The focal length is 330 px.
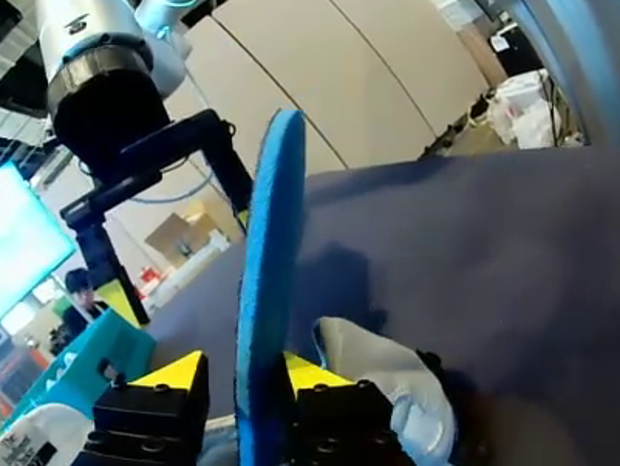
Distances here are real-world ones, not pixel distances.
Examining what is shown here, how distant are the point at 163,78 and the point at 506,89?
2290 mm

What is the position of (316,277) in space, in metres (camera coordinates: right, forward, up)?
(0.010, 0.464, -0.064)

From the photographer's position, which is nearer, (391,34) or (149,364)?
(149,364)

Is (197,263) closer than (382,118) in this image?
Yes

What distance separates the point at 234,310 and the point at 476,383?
1.504ft

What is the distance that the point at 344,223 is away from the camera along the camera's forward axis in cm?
55.4

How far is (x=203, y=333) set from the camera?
0.557 m

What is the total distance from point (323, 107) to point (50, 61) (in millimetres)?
2204

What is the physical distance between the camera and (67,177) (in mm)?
1961

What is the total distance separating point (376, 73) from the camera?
88.95 inches

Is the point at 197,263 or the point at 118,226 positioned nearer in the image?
the point at 197,263

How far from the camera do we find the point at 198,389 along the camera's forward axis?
9.5cm

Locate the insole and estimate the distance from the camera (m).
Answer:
[269,237], 0.100 m

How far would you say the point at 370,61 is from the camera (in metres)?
2.224

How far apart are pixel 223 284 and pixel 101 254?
0.582 m

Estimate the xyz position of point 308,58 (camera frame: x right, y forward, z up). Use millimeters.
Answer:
(37, 2107, 1239)

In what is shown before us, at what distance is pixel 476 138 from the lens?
2212 millimetres

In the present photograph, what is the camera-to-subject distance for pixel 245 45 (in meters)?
1.971
